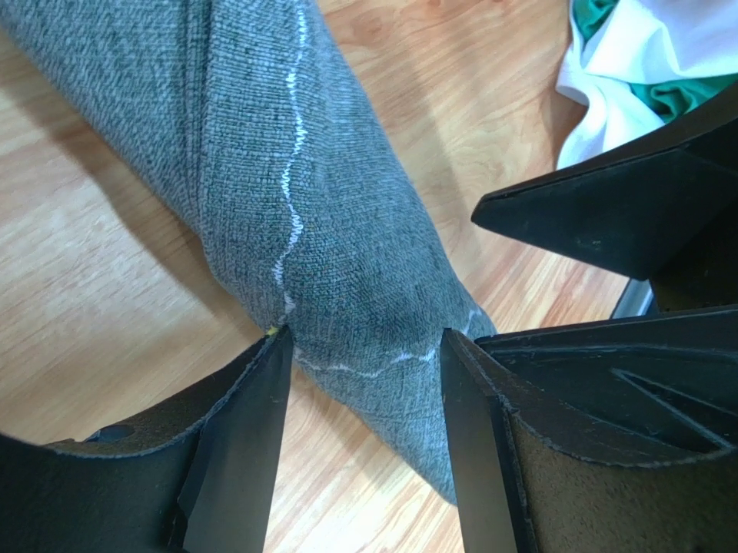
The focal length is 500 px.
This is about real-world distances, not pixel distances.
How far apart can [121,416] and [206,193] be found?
2.62 inches

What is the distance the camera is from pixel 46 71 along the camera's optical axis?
112 mm

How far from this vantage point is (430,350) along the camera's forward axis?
0.16 meters

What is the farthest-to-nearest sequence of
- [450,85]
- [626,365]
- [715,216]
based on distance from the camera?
[450,85] > [715,216] > [626,365]

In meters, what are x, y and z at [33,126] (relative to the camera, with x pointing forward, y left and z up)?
(0.120, 0.081, 0.036)

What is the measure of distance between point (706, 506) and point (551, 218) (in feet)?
0.52

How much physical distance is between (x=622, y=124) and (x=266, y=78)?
270mm

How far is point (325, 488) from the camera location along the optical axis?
0.621ft

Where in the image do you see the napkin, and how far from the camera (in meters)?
[330,230], 0.134 meters

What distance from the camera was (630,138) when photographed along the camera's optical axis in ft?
1.03

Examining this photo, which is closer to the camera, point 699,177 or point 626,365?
point 626,365

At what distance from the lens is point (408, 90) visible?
0.711ft

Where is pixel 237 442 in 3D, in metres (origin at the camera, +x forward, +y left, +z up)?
(0.089, 0.024, -0.030)

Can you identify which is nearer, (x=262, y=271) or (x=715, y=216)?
(x=262, y=271)

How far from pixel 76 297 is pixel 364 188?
8.1 centimetres

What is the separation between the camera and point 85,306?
0.423ft

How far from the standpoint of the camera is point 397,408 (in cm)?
16.5

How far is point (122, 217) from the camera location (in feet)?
0.44
